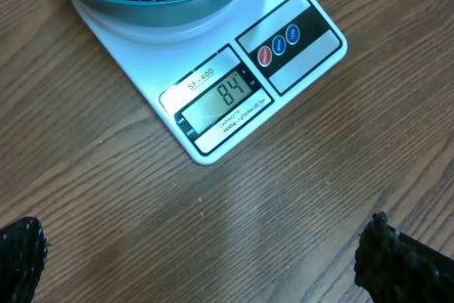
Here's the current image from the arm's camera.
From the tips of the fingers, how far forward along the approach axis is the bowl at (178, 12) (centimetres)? Along the tool axis, the bowl sits beyond the tool tip by 12.4 centimetres.
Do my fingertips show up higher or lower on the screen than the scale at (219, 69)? The fingertips are lower in the picture.
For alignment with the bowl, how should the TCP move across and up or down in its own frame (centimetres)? The planar move that aligns the end effector with the bowl is 1.6 centimetres left and 4.4 centimetres up.
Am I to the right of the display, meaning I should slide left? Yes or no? No.
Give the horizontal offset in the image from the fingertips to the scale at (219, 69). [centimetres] Compared with the fingertips, the scale sits off to the side by 0.9 centimetres right.
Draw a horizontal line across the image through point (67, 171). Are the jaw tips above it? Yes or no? No.
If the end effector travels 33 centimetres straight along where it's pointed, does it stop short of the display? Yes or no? No.
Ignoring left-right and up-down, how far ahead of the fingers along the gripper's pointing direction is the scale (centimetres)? Measured along the approach axis, the fingertips are short of the scale by 16.8 centimetres.
